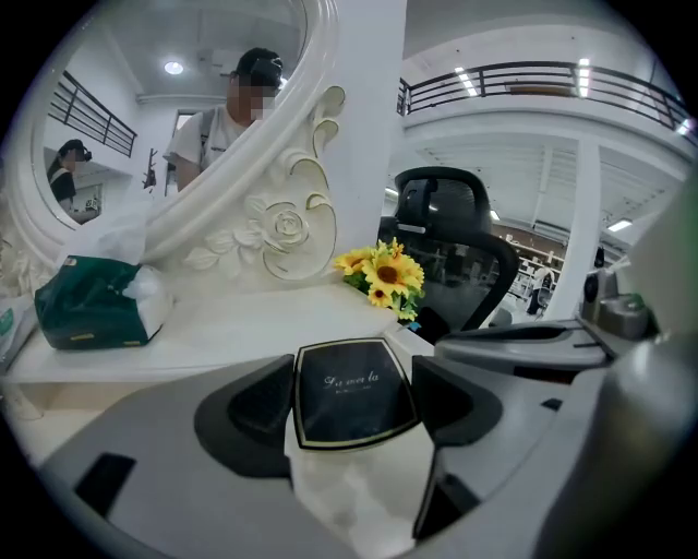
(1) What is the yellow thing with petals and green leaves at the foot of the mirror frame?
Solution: a bunch of sunflowers
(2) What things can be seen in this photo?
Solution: There is a mirror with a carved white frame, a green tissue pack, yellow flowers, a black case with a gold rim, a black office chair and a railing.
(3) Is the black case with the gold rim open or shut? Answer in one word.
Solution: Shut
(4) Which of the spot at (433, 185) or the spot at (400, 168) is the shorter distance from the camera?
Solution: the spot at (433, 185)
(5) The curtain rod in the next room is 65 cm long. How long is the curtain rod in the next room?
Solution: The curtain rod in the next room is 65 cm long.
(6) how far away is the black square compact at (351, 392) from the camera in this shot
(in centimetres)
Solution: around 8.5 cm
